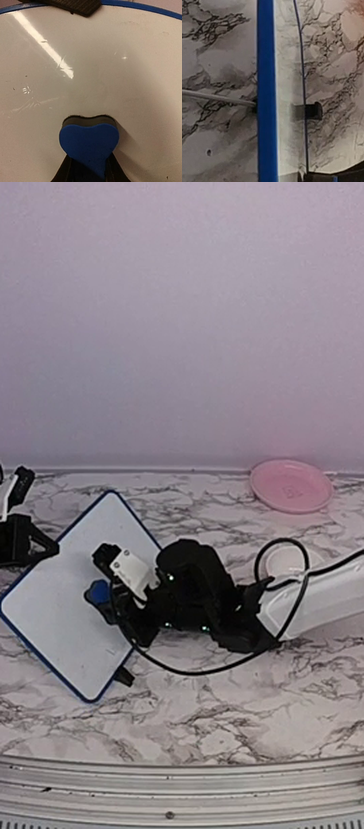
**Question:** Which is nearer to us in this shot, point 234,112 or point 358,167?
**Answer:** Point 358,167

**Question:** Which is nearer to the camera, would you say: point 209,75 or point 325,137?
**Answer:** Point 209,75

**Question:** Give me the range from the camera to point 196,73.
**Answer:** Approx. 27.6 cm

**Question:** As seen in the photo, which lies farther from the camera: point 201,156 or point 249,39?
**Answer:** Point 249,39

